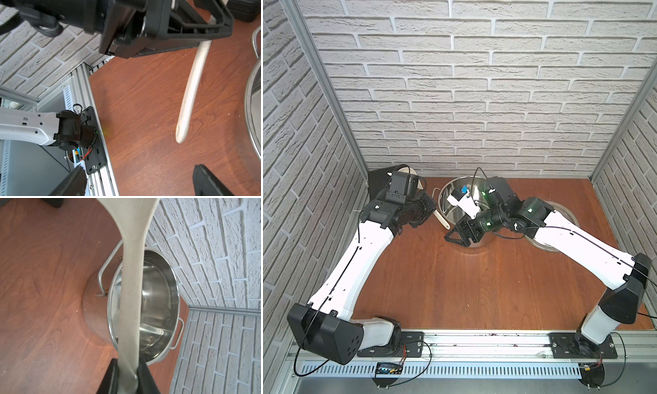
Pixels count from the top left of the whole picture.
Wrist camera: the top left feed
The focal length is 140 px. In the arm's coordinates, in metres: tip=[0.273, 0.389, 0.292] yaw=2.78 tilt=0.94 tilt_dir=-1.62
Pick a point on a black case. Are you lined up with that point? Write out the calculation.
Black case: at (252, 1)
Spot straight below the gripper: (188, 165)
Gap right in the image ≈ 0.196 m
Gap up in the image ≈ 0.340 m
Image right, in the arm's axes = (cos(yaw), sin(yaw)) = (cos(2.78), sin(2.78)) = (-0.935, 0.354)
Image up, in the arm's axes = (-sin(yaw), cos(yaw)) = (-0.354, -0.935)
Move = gap right * image right + gap up * image up = 0.196 * (-0.935, 0.354) + 0.340 * (-0.354, -0.935) = (-0.304, -0.249) m
Target = tip + move = (0.273, 0.389) + (-0.304, -0.249) = (-0.031, 0.140) m
Length of the move = sqrt((-0.304)^2 + (-0.249)^2) = 0.393 m
Lined up (within 0.02 m)? 0.393 >= 0.02, so no
